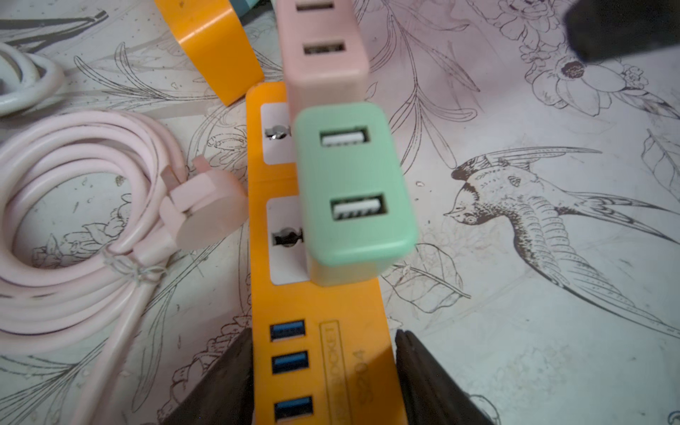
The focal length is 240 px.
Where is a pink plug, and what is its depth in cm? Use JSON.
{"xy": [323, 69], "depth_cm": 6.0}
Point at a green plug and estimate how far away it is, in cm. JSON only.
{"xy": [353, 185], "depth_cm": 5.5}
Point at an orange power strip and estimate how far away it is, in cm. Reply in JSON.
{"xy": [353, 305], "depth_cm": 7.9}
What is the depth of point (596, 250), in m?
0.14
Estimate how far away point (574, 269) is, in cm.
13.1
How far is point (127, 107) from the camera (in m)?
0.15
